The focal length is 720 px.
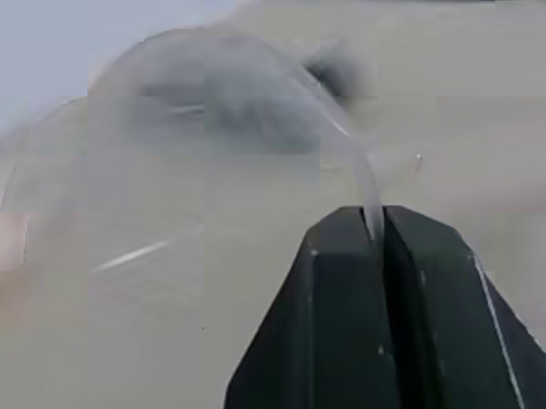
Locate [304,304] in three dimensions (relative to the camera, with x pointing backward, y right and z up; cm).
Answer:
(-6.9, 0.3, -0.9)

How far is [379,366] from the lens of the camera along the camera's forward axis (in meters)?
0.063

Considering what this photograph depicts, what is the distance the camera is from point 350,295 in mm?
70

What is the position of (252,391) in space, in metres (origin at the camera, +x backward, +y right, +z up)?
(-0.065, -0.002, -0.017)

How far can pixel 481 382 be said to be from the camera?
0.202 feet

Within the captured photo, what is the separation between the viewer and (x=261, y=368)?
2.63 inches

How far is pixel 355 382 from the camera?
0.200ft

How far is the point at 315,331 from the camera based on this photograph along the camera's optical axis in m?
0.066

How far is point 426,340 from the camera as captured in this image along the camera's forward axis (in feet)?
0.216

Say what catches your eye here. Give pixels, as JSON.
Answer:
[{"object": "small clear plastic funnel", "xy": [204, 157]}]

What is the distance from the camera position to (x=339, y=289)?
0.070m
